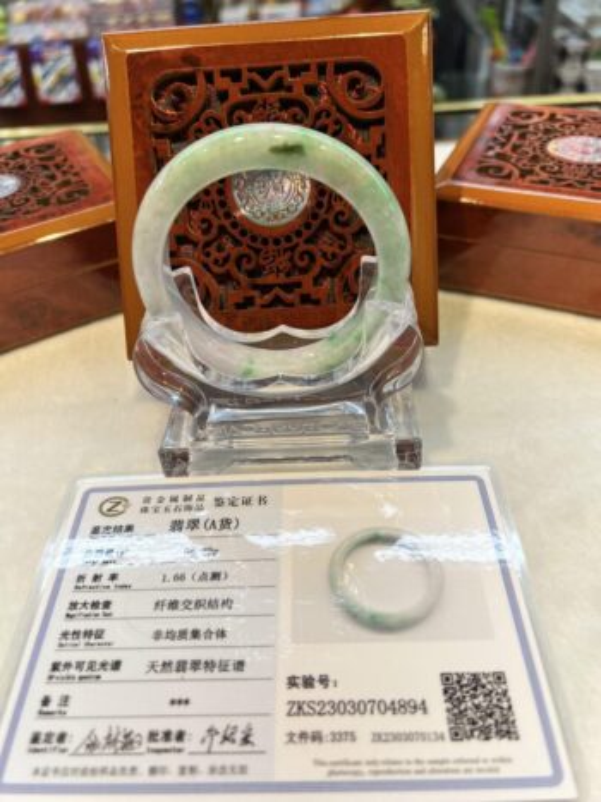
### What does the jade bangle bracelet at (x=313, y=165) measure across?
71 millimetres

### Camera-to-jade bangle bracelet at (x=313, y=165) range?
310 millimetres

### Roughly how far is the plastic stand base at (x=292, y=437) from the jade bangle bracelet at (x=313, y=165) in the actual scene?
74 millimetres

